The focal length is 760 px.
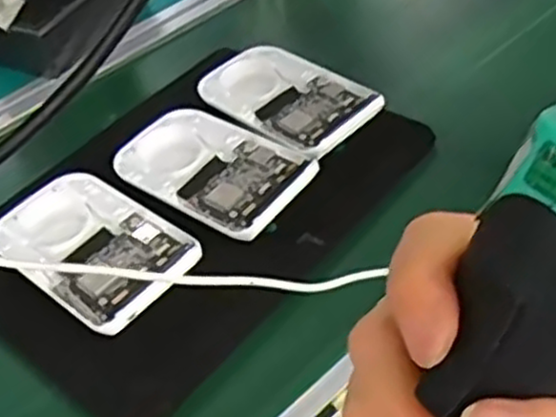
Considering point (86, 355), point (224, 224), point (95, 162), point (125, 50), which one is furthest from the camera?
point (125, 50)

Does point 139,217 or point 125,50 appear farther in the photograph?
point 125,50

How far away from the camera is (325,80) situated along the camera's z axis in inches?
26.49

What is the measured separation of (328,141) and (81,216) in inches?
7.89

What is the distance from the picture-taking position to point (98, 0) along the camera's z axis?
2.546ft

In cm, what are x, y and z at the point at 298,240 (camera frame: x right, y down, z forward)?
(1.5, 2.3, 55.1)

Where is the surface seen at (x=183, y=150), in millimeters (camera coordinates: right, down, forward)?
(-78, -48, 630)

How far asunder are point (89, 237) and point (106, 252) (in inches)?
1.06

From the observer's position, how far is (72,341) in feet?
1.67

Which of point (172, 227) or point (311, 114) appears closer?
point (172, 227)

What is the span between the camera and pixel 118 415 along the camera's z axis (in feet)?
1.57

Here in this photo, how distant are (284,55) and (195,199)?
0.629ft

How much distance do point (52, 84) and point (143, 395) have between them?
383 millimetres

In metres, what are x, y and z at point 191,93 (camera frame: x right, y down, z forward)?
(-0.076, -0.101, 0.670)

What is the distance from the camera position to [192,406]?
1.592ft

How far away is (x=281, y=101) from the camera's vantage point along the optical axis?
26.38 inches

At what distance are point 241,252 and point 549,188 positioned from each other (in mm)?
394

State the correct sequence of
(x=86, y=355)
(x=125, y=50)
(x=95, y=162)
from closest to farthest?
(x=86, y=355), (x=95, y=162), (x=125, y=50)

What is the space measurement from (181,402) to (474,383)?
339 millimetres

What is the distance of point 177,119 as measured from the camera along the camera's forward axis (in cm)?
64.9

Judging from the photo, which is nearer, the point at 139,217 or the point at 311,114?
the point at 139,217

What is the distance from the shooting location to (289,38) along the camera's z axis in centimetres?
87.9

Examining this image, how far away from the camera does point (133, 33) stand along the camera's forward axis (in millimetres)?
779
